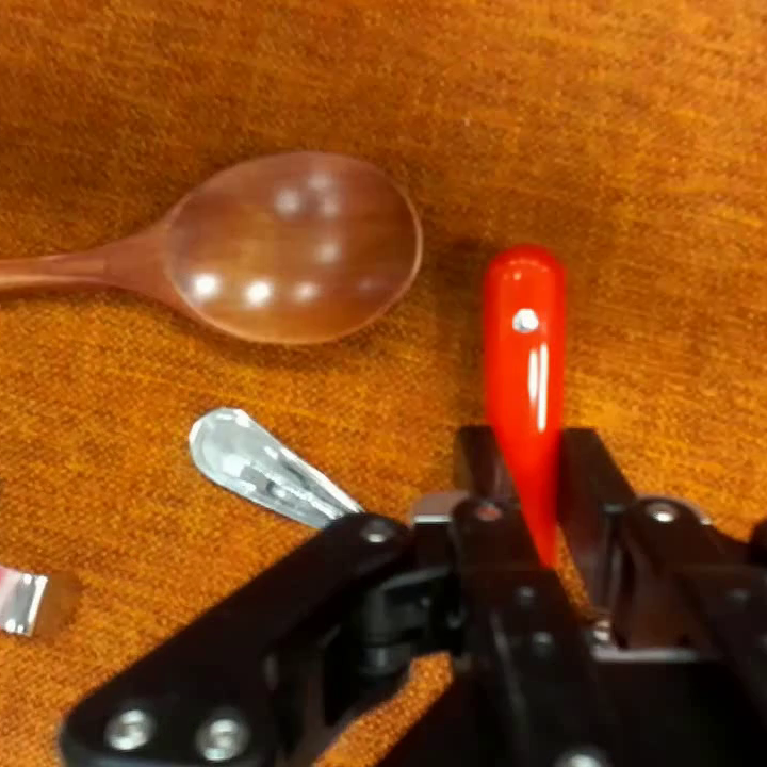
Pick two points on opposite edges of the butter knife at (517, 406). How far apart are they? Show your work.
Real size ≈ 1.6 cm
Endpoints: (485, 406), (562, 406)
Apparent size = 562 − 485 = 77 px
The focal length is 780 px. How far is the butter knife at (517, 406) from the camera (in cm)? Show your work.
Distance from the camera = focal length × real size / apparent size = 780 × 1.6 / 77 = 16.2 cm
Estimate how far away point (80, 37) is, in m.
0.179
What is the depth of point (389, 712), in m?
0.184
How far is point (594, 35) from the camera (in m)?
0.174
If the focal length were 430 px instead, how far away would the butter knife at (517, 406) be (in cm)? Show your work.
Distance from the camera = focal length × real size / apparent size = 430 × 1.6 / 77 = 8.9 cm
